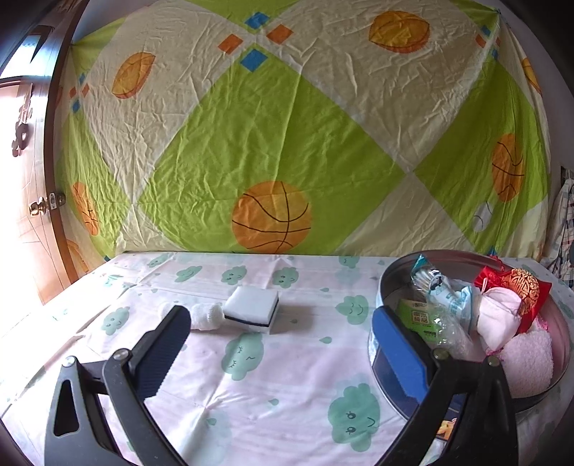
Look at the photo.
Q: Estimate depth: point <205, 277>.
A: 374 mm
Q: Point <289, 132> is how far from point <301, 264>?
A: 232 mm
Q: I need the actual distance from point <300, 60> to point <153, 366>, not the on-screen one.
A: 411 mm
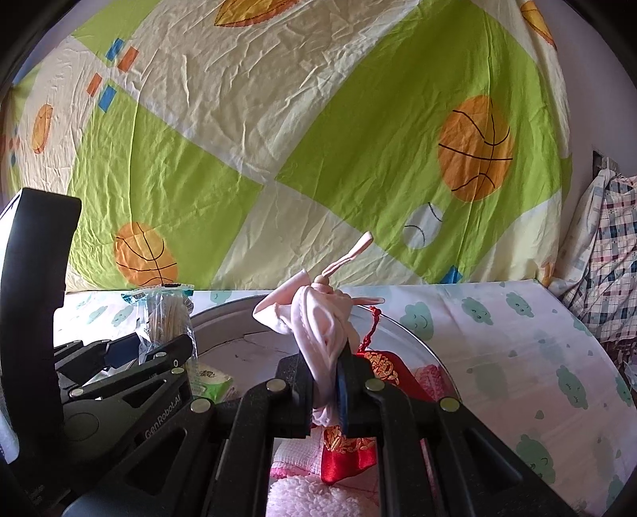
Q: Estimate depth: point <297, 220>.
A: 333 mm
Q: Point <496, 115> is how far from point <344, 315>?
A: 361 mm
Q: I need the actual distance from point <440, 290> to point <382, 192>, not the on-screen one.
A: 172 mm
